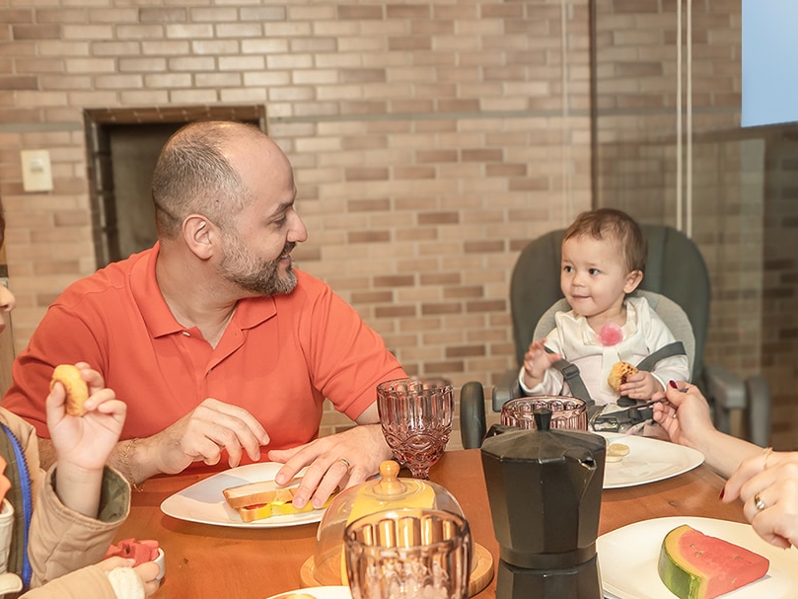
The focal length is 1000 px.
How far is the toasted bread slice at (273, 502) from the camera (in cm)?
157.2
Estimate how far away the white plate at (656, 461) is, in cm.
177.6
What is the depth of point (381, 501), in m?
1.251
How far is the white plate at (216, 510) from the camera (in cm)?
163.0
